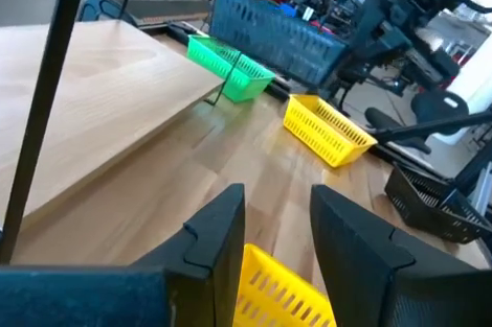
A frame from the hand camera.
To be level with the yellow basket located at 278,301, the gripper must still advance 9 centimetres.
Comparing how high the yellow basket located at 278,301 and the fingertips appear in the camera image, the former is lower.
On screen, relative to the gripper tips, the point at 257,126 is higher.
